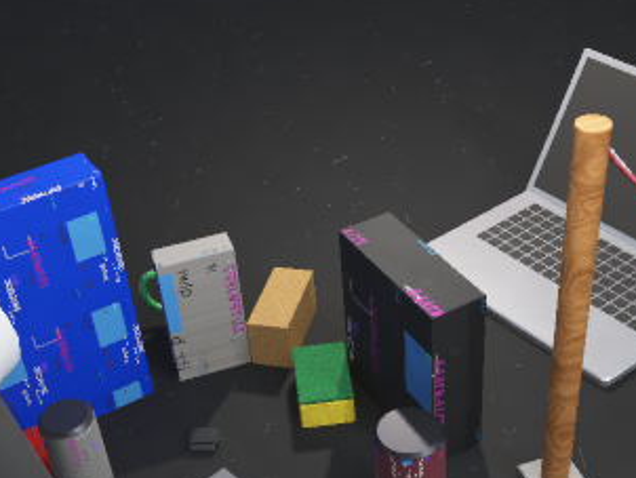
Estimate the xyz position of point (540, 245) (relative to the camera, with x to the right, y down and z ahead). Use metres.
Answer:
(0.285, 0.008, 1.333)

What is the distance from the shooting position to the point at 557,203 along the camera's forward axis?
1404 mm

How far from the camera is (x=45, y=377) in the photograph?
1085 mm

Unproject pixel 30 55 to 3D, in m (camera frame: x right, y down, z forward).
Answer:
(-0.526, -0.333, 1.949)

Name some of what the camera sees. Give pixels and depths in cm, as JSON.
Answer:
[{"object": "box", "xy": [281, 316], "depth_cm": 117.5}, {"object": "sponge", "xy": [323, 384], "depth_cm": 110.8}]

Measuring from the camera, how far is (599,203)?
81.4 cm

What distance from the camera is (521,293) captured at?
1.256m

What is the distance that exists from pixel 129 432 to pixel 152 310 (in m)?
0.214

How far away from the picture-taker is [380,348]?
1069 mm

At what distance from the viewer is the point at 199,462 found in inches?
42.57

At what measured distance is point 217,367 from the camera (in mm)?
1194

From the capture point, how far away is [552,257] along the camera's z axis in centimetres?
131.0
